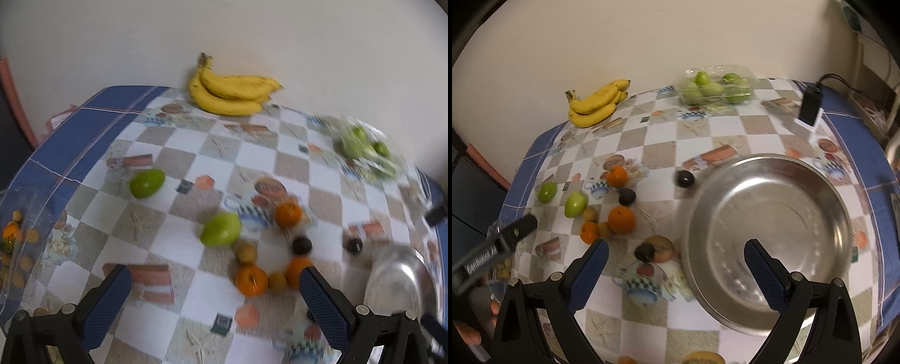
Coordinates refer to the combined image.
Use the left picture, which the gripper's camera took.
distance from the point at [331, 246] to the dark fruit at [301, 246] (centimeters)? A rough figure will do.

7 centimeters

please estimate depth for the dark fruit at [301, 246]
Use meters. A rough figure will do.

0.24 meters

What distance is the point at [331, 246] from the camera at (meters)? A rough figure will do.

0.26 meters

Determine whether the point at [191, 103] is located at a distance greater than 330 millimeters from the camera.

Yep

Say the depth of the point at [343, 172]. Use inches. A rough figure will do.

14 inches

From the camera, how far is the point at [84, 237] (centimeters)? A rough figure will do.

24 centimeters

